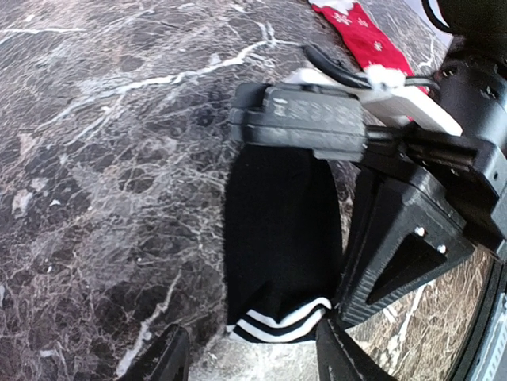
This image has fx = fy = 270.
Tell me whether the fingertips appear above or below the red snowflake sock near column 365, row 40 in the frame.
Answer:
below
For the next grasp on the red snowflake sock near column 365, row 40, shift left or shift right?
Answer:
right
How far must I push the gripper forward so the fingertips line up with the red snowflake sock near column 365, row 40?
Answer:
8.4 in
